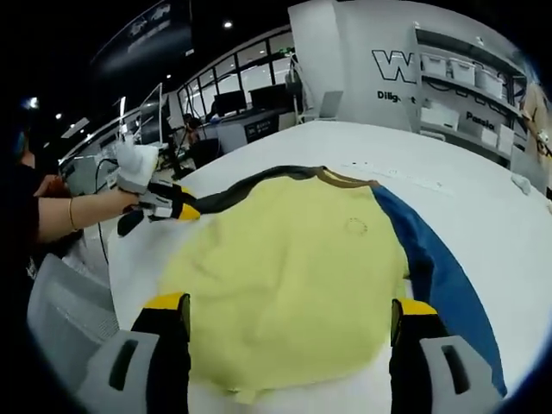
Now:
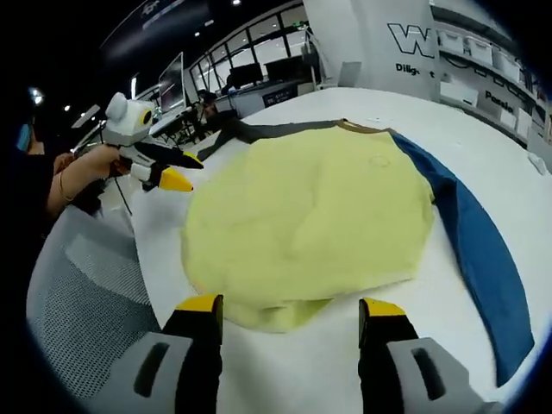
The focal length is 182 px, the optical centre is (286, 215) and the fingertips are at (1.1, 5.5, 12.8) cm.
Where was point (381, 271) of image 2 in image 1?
[340, 364]
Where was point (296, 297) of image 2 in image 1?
[254, 387]
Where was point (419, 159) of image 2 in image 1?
[399, 220]
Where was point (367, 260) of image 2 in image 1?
[328, 353]
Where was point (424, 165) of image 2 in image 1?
[404, 229]
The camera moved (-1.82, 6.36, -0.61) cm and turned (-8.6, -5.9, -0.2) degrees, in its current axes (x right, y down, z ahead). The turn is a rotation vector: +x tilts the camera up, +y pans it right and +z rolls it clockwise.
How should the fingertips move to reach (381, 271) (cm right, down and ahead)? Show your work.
Match in image 1: (340, 364)
Lens distortion: too large to triangulate
Depth by eye ≈ 13.4 cm
Right of the camera ≈ 8.1 cm
Down from the camera ≈ 4.7 cm
From the fingertips = (right, down, depth) - fingertips = (8.1, 4.7, 13.4) - (1.1, 5.5, 12.8) = (7.0, -0.8, 0.6) cm
Is that point where the fingertips would close? no
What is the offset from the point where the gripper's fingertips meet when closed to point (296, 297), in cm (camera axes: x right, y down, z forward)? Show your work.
Match in image 1: (254, 387)
Lens distortion: too large to triangulate
Depth by eye ≈ 13.7 cm
Right of the camera ≈ 0.8 cm
Down from the camera ≈ 6.6 cm
From the fingertips = (right, down, depth) - fingertips = (0.8, 6.6, 13.7) - (1.1, 5.5, 12.8) = (-0.3, 1.1, 0.9) cm
Is that point where the fingertips would close? maybe
